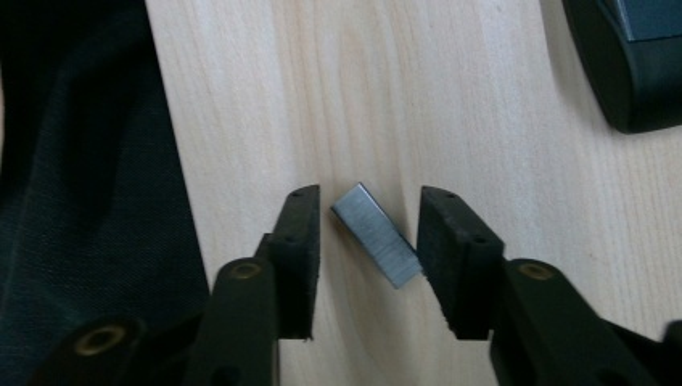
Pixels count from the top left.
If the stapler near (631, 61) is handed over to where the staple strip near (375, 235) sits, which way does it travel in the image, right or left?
left
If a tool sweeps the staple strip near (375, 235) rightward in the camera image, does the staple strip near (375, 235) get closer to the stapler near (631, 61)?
yes
